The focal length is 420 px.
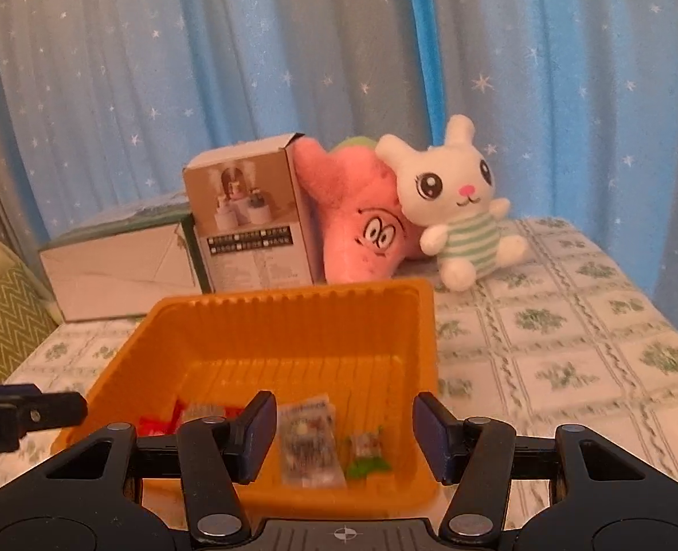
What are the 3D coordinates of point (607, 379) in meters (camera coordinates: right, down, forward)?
(0.226, 0.084, 0.302)

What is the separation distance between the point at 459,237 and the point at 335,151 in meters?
0.187

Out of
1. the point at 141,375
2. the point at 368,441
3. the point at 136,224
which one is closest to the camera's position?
the point at 368,441

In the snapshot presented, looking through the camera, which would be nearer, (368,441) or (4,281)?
(368,441)

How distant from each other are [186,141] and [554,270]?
741mm

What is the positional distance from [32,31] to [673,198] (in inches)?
62.65

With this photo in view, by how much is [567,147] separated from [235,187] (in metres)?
0.524

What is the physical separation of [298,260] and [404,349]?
0.672 feet

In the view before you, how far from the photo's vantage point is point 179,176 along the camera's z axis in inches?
34.36

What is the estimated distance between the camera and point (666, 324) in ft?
1.093

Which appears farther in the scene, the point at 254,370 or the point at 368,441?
the point at 254,370

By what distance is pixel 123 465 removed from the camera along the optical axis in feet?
0.222

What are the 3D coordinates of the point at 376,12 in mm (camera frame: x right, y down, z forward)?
(54, -392, 550)

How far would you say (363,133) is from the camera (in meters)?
0.662

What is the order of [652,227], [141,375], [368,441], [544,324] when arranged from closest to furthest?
[368,441], [141,375], [544,324], [652,227]

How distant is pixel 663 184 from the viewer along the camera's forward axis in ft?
1.887

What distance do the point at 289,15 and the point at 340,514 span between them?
0.744 meters

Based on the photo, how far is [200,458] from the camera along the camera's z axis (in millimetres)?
75

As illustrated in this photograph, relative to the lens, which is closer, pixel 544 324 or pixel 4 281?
pixel 544 324

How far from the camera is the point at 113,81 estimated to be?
2.648ft

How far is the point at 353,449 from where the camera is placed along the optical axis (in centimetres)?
28.4

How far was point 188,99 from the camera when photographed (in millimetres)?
800

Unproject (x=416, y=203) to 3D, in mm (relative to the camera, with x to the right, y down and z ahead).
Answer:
(83, -78, 456)
